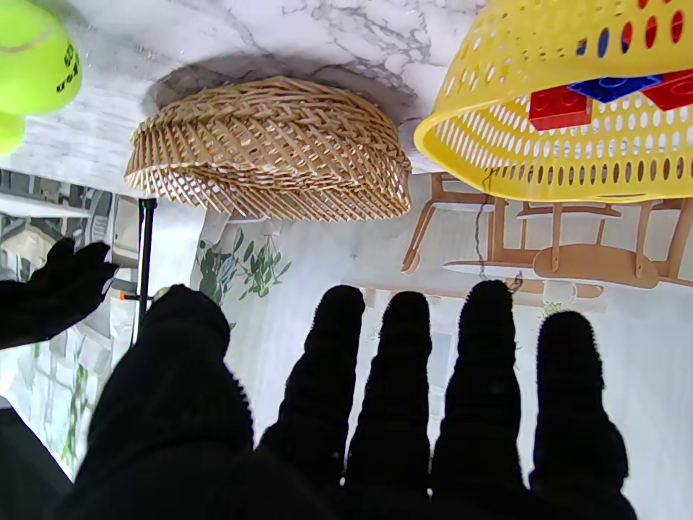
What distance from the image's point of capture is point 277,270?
3.183 feet

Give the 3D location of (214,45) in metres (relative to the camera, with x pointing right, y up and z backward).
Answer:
(-0.085, 0.139, -0.270)

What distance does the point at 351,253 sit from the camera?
86.6cm

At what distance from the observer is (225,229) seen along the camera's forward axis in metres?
1.140

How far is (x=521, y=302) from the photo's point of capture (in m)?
0.636

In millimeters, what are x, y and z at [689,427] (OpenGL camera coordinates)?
(477, -232, -496)

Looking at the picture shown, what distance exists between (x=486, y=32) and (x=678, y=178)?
15.6cm

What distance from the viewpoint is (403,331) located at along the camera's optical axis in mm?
128

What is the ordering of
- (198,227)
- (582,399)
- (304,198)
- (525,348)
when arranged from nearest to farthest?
(582,399) < (304,198) < (525,348) < (198,227)

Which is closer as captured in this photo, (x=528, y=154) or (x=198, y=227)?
(x=528, y=154)

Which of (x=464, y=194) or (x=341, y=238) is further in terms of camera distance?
(x=341, y=238)

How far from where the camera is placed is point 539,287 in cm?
62.6

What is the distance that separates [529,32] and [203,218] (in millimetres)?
1176

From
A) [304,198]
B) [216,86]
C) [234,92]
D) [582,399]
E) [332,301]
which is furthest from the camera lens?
[304,198]

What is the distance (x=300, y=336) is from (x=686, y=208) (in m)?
0.740

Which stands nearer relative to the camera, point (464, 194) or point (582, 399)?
point (582, 399)

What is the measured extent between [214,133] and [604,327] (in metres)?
0.589

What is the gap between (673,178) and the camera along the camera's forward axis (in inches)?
8.94

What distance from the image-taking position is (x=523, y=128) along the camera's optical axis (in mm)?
267

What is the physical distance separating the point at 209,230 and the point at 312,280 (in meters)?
0.446

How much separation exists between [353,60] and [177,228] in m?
1.157

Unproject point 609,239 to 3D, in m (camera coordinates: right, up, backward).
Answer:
(0.416, 0.032, -0.591)

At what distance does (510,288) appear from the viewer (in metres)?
0.654
